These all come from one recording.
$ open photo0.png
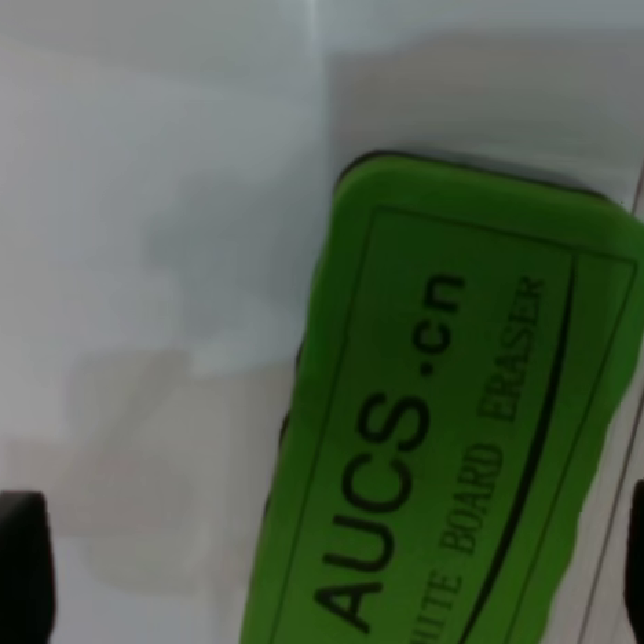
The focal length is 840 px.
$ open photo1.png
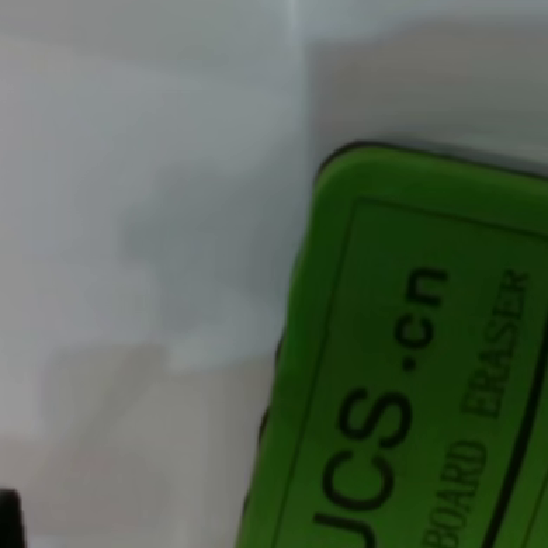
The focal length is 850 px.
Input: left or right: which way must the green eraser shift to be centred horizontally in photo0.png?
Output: left
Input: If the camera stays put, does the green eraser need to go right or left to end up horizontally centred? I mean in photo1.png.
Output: left
